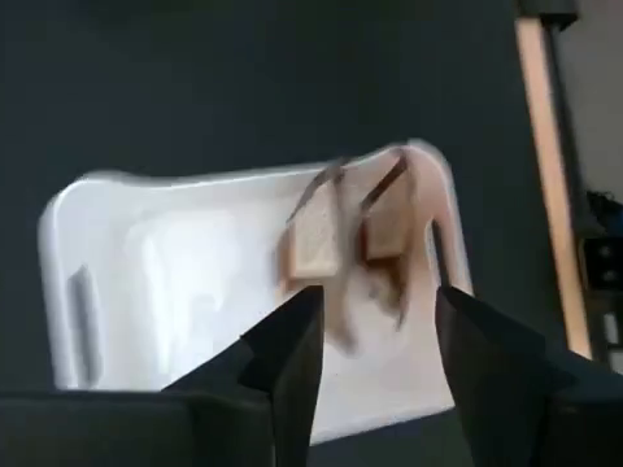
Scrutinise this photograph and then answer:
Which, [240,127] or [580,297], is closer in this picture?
[240,127]

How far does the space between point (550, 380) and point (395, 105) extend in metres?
0.281

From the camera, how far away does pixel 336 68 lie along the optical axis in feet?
1.011

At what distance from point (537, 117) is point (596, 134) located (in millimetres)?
1213

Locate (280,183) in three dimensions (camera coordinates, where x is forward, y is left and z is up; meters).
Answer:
(0.249, 0.017, 0.029)

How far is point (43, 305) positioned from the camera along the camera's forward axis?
0.262 metres

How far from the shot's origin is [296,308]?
0.090 meters

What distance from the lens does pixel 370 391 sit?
23.0 centimetres

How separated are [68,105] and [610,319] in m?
0.417

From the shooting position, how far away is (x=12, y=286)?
0.857 ft

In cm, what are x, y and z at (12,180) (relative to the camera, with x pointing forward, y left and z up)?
(26.8, 18.2, 3.2)

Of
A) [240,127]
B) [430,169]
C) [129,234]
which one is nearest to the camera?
[430,169]

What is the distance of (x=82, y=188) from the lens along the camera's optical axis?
0.197 metres

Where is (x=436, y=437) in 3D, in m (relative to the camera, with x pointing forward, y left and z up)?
(0.287, -0.088, -0.144)

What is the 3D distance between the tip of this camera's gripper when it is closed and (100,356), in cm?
15.7

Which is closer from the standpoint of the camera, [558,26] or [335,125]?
[335,125]

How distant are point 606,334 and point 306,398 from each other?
338 millimetres

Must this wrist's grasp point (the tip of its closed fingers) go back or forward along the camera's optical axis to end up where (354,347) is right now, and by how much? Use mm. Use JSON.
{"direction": "forward", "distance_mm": 146}

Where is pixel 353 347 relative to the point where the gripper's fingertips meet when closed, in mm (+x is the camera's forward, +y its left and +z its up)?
(146, -8, -49)

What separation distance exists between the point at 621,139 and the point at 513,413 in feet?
5.249

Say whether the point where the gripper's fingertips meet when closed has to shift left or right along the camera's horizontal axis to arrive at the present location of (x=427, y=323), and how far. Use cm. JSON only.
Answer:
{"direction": "right", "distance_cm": 4.9}

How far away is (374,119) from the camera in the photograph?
0.308m

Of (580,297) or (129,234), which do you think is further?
(580,297)

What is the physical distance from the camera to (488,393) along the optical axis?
73 millimetres

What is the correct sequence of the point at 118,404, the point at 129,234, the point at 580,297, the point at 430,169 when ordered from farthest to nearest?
the point at 580,297 → the point at 129,234 → the point at 430,169 → the point at 118,404

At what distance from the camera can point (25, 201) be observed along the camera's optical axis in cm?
26.8

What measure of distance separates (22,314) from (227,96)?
0.186 metres
